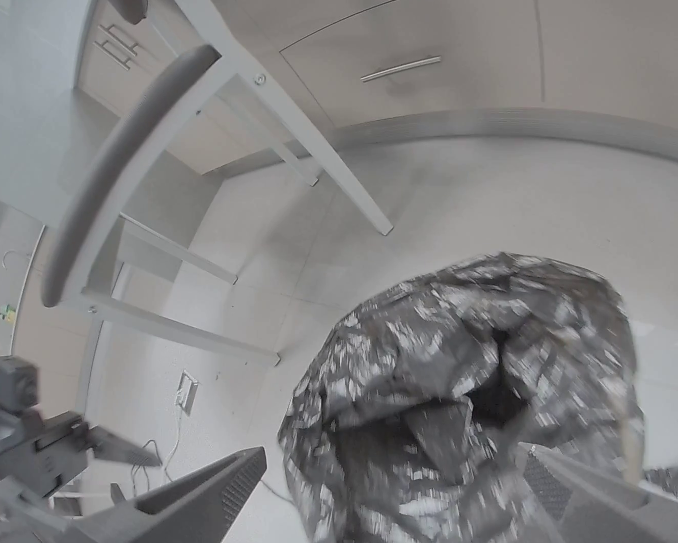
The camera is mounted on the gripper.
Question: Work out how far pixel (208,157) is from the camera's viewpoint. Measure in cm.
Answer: 96.2

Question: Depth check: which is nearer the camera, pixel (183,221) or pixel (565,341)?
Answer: pixel (565,341)

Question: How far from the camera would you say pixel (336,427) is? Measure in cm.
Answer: 16.0

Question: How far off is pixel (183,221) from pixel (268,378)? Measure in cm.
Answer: 87.4

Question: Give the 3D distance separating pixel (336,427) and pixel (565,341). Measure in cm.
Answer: 15.3

